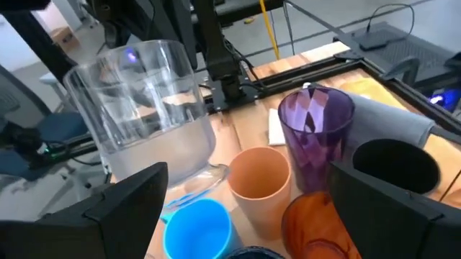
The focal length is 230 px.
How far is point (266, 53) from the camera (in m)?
2.778
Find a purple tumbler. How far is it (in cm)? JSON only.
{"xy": [315, 110], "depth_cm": 33.9}
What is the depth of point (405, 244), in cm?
6.4
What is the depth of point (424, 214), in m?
0.059
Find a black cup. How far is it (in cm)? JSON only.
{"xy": [390, 159], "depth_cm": 27.1}
